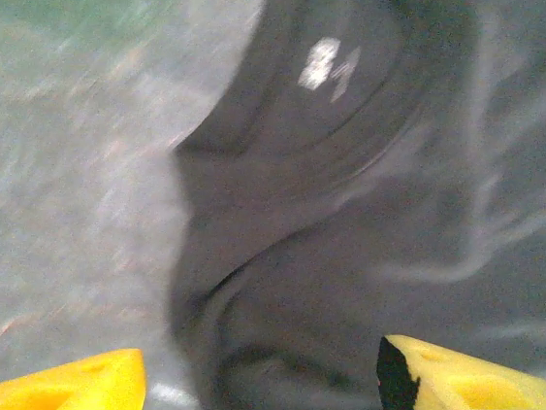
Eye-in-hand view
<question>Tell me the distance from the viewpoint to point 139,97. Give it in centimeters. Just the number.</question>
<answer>19.6</answer>
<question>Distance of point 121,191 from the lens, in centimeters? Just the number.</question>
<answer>19.4</answer>
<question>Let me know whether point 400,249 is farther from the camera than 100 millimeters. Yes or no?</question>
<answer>Yes</answer>
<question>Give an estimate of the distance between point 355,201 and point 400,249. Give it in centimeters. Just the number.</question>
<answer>3.6</answer>
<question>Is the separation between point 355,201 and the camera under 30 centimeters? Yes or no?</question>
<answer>Yes</answer>
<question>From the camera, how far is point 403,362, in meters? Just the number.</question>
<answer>0.078</answer>
